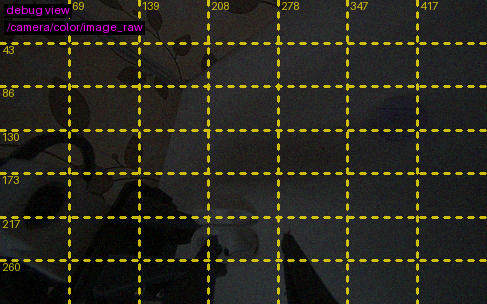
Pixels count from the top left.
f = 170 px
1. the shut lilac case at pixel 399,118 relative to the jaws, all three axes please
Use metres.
right: 0.173 / up: 0.027 / forward: 0.124
